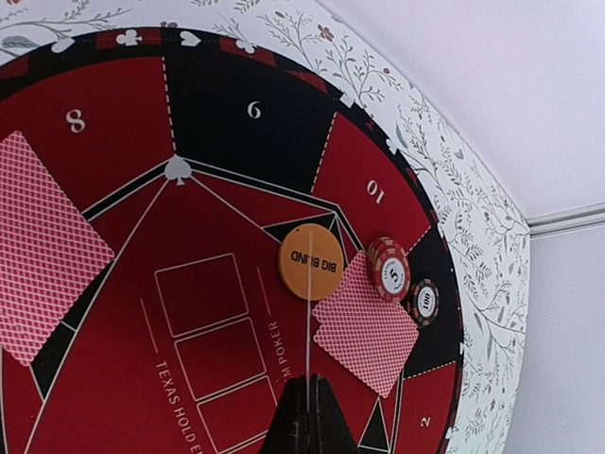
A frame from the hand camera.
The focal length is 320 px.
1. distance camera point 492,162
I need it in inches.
16.6 in
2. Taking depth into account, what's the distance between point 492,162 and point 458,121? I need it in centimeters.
10.1 cm
